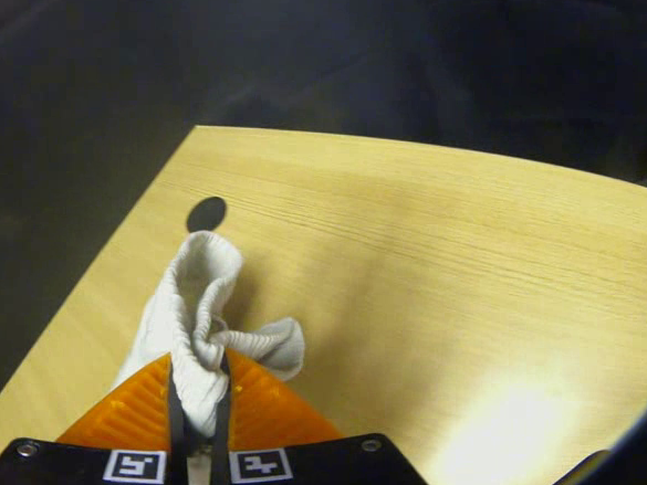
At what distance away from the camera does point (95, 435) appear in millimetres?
69

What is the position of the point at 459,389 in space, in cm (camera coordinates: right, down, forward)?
(8.3, 9.0, 17.2)

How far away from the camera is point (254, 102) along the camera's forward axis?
0.52m

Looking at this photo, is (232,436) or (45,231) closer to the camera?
(232,436)

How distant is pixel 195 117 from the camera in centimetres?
50.4

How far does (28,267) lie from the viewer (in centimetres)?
33.3

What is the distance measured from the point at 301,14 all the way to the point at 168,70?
0.764ft

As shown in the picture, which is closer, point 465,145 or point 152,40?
point 152,40

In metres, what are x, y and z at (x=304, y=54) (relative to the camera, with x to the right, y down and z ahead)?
(-0.007, -0.328, 0.488)

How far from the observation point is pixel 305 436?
0.09 m

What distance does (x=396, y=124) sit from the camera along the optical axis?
63.8 centimetres

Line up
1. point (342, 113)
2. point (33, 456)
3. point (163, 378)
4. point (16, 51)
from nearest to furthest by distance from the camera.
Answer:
point (33, 456)
point (163, 378)
point (16, 51)
point (342, 113)

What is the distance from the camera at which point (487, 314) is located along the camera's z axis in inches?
7.48

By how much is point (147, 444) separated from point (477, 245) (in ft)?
0.69

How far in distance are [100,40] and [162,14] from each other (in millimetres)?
130

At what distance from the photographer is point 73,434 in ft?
0.22

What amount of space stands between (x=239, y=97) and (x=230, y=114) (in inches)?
1.38

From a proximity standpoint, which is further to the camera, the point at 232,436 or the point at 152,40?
the point at 152,40

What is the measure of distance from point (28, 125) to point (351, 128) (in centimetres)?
51.6

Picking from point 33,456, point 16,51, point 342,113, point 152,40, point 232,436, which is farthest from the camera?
point 342,113

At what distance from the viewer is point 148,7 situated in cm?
36.7

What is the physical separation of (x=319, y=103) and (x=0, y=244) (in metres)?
0.54

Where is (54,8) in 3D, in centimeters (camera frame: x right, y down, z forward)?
(-28.9, -32.3, 24.1)
